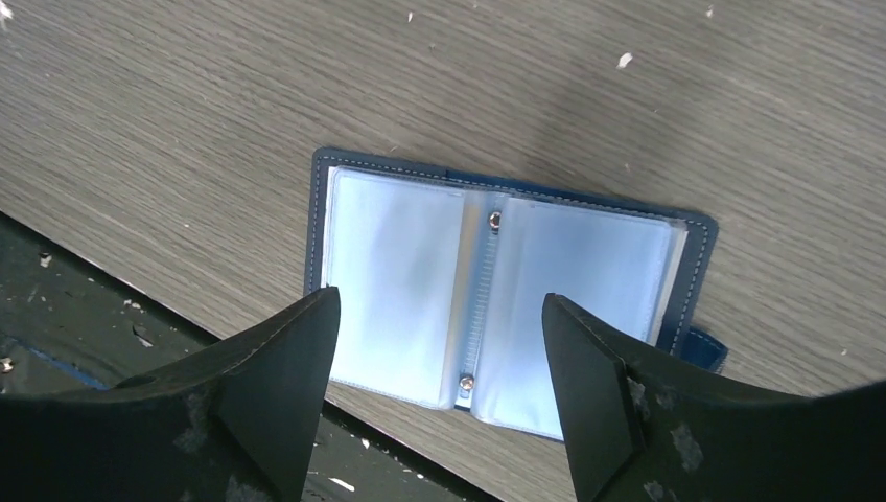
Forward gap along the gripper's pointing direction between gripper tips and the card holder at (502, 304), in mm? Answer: 16 mm
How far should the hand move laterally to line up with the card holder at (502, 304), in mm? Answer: right 25 mm
